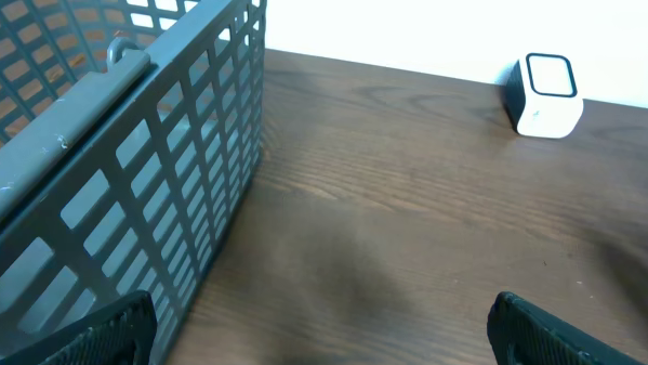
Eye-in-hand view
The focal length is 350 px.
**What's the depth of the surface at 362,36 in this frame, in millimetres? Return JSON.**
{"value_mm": 644}

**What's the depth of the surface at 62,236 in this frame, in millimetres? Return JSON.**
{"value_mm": 129}

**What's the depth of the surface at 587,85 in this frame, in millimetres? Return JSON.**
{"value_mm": 630}

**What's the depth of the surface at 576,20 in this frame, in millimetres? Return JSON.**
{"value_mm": 561}

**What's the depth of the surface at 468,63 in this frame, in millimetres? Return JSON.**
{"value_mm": 644}

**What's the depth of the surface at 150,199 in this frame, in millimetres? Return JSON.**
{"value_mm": 207}

